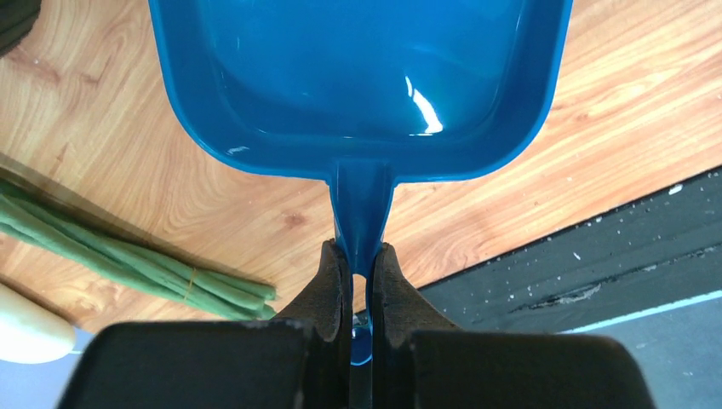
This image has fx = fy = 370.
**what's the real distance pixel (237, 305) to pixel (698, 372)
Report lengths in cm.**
43.8

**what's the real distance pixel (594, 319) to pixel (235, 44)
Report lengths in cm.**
32.9

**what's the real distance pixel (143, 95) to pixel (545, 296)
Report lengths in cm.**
31.0

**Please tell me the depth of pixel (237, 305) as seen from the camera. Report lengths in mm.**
305

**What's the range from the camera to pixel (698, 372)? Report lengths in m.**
0.352

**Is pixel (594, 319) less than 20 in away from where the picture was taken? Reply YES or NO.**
YES

